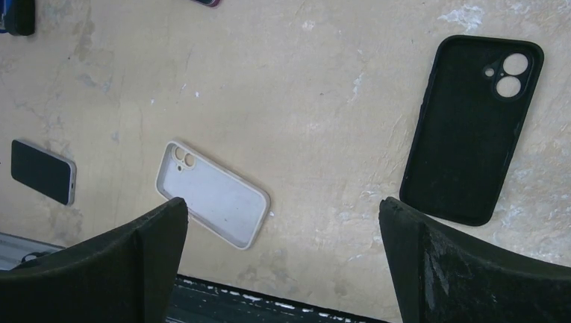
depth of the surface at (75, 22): 17.9 in
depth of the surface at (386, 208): 5.5 in
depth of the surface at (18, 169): 21.3 in
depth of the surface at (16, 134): 21.3 in
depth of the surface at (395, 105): 11.6 in
